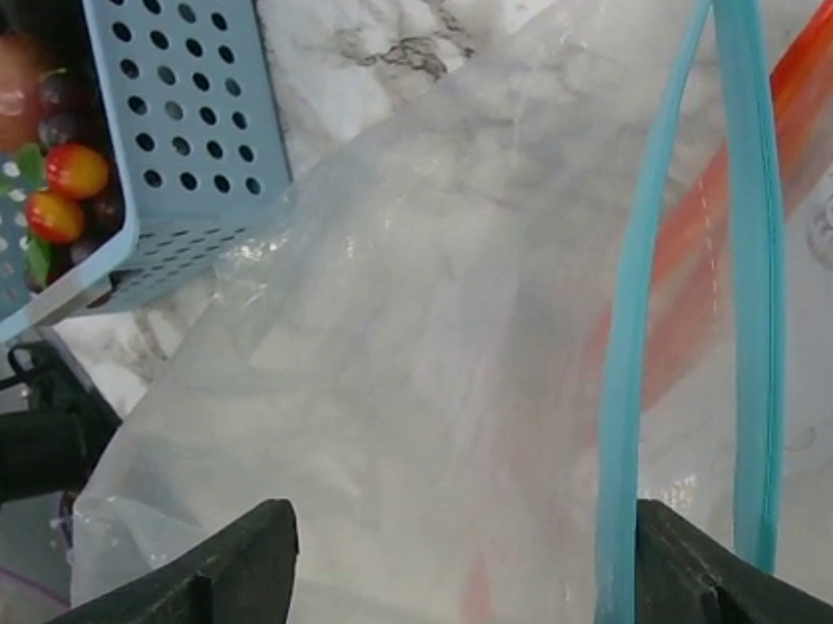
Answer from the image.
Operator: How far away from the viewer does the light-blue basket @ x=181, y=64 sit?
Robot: Close to 0.326 m.
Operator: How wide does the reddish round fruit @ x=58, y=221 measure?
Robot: Probably around 0.025 m.
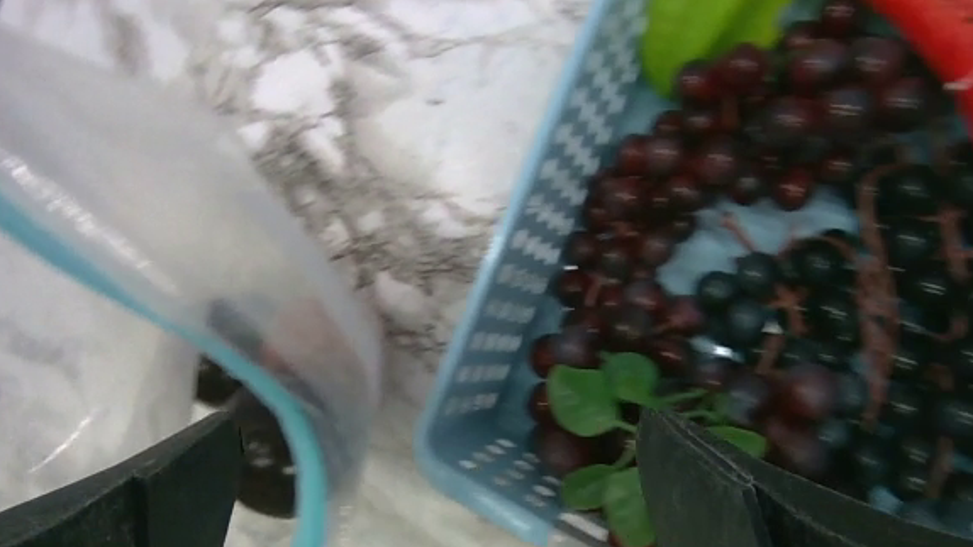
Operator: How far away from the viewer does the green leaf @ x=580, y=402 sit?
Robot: Close to 0.256 m.
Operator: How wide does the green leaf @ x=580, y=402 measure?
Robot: Probably around 0.025 m.
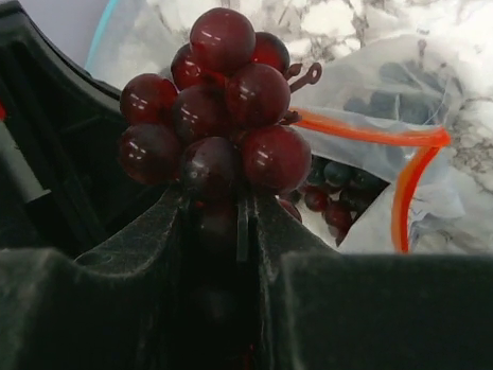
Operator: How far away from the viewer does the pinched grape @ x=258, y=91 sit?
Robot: Close to 0.116 m.
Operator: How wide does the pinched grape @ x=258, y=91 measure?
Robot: Probably around 0.019 m.
